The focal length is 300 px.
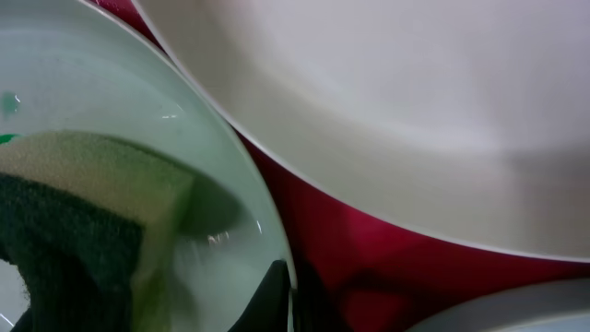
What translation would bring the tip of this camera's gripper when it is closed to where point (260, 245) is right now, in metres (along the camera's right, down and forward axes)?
(-0.011, -0.008, 0.006)

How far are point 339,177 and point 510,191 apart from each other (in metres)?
0.05

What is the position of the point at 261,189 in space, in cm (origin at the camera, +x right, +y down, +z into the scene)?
(-1.0, 0.8, 9.4)

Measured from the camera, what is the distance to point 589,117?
0.07 meters

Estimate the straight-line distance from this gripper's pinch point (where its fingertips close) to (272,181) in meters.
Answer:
0.03

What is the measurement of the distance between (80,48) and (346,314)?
4.95 inches

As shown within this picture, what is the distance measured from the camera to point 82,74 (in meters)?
0.10

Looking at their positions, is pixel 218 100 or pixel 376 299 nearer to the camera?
pixel 218 100

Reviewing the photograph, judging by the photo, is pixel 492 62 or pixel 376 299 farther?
pixel 376 299

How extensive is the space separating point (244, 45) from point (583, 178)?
0.10 metres

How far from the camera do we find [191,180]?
102 millimetres

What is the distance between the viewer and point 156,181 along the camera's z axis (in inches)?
4.00

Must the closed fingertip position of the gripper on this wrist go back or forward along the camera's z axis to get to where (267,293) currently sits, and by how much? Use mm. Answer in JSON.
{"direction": "back", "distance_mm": 25}

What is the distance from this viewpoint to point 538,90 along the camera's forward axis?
2.79 inches

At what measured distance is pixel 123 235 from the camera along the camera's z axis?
9.3 cm

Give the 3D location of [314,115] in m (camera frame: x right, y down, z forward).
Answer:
(0.006, -0.014, 0.083)

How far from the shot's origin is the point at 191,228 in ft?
0.35

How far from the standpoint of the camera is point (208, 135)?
93mm

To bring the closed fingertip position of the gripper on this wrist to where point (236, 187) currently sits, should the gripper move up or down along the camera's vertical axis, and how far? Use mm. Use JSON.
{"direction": "up", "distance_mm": 27}

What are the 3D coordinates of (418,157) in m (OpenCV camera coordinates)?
(0.034, -0.002, 0.081)

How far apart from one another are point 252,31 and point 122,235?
73 millimetres

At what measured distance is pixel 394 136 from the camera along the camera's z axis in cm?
8.0

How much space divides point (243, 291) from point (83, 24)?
10.4cm

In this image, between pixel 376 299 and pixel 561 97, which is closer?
pixel 561 97

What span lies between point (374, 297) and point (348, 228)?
0.087ft
